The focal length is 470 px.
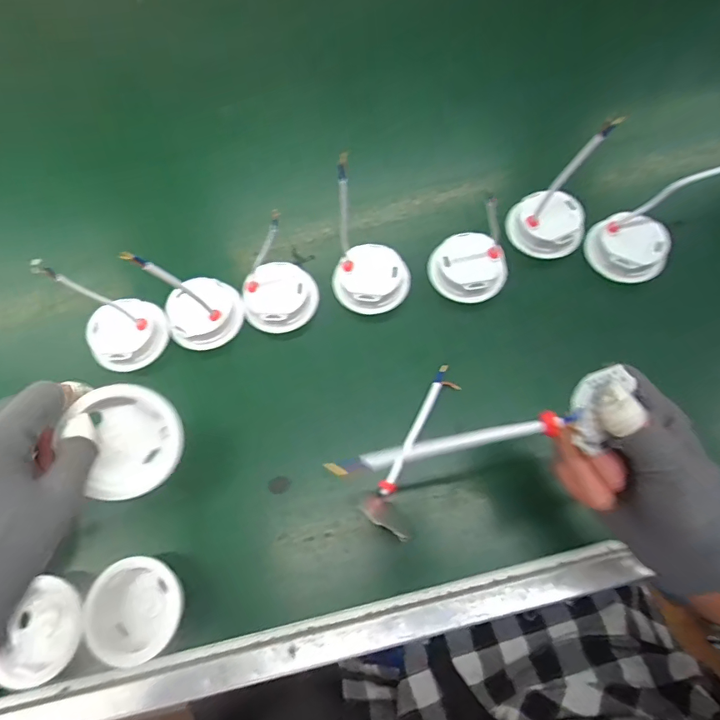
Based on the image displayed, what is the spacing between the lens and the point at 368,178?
53.3 cm

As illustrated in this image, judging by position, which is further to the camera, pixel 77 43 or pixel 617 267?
pixel 77 43

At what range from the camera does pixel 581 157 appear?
0.389 metres

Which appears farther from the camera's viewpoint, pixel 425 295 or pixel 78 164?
pixel 78 164

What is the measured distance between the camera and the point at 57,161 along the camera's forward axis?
58.6 centimetres

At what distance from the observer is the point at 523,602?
360 millimetres

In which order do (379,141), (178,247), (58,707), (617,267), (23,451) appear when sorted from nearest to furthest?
(23,451) → (58,707) → (617,267) → (379,141) → (178,247)

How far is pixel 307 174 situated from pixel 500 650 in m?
0.572

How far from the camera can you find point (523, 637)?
0.492 m

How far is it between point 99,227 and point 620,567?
66.4 centimetres

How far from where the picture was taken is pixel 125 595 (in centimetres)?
37.0

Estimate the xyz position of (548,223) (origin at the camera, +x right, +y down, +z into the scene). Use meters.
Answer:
(0.187, -0.135, 0.466)

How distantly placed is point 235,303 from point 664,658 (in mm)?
535

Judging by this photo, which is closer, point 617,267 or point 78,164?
point 617,267

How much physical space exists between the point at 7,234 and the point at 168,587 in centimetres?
47.5

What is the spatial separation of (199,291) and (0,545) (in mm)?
266

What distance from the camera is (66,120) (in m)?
0.586

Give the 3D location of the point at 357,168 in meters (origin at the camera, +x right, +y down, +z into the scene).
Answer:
(-0.003, -0.220, 0.542)

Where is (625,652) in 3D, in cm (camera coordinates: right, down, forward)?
(25.3, 27.8, 44.8)

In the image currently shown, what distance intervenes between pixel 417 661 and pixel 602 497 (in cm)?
34.4

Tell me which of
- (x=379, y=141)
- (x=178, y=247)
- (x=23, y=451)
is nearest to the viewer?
(x=23, y=451)

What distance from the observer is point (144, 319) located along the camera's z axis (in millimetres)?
437

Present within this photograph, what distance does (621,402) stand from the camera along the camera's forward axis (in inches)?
9.65
